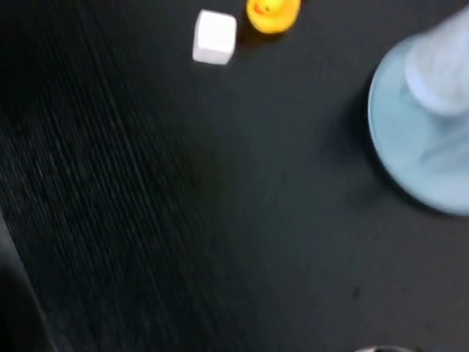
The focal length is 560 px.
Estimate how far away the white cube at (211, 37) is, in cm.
54.6
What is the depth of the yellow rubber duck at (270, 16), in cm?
58.4
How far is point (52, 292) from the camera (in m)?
0.499
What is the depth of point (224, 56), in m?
0.558
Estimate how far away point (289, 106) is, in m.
0.571
